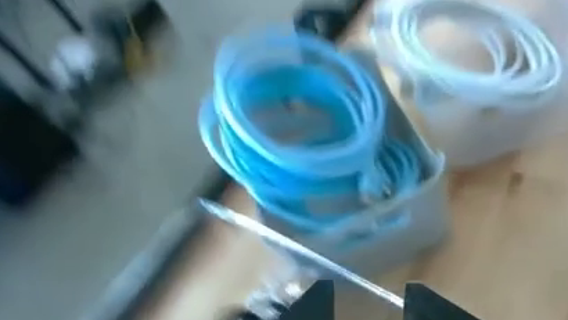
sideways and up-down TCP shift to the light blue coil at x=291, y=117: 4.6 cm left; 0.5 cm up
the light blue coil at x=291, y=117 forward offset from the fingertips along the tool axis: 33.9 cm
